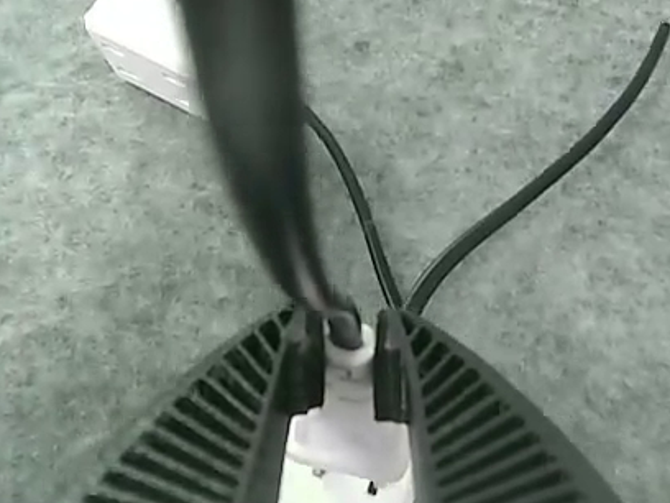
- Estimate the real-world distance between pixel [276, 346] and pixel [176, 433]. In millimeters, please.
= 25
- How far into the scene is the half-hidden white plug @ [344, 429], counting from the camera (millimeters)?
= 138
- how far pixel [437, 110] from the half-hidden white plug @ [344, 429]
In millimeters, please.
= 114
